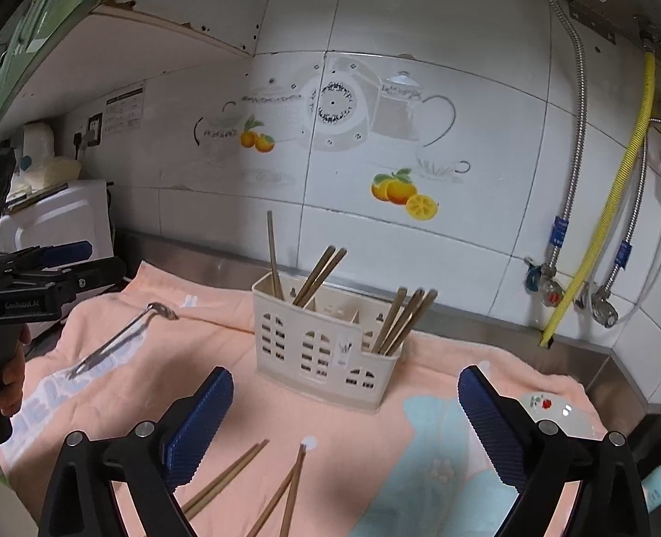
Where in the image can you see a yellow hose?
(614, 197)

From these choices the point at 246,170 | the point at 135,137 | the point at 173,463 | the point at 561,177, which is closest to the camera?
the point at 173,463

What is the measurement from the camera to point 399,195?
391 millimetres

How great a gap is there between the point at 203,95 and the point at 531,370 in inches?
29.16

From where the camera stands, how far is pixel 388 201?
399 mm

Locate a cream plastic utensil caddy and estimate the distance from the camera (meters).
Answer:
(326,350), 0.331 meters

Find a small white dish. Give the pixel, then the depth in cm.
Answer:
[554, 408], 32.7 cm

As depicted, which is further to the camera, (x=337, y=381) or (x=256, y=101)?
(x=256, y=101)

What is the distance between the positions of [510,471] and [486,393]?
0.098 ft

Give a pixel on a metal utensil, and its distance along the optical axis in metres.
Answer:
(161, 309), 0.448 metres

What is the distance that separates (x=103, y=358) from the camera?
34.6cm

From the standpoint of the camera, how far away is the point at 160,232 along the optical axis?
54.2 centimetres

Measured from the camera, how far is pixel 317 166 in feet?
1.341

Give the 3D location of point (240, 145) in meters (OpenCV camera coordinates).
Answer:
(-0.149, -0.204, 0.427)

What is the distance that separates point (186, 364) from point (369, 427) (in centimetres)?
28.5

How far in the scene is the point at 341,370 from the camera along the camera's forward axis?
1.103 feet

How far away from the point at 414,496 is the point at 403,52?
22.43 inches

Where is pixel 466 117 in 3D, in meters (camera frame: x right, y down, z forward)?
(0.182, -0.211, 0.323)

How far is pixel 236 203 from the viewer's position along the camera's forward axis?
0.467m

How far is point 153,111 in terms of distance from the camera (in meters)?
0.441

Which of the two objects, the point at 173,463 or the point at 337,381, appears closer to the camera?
the point at 173,463
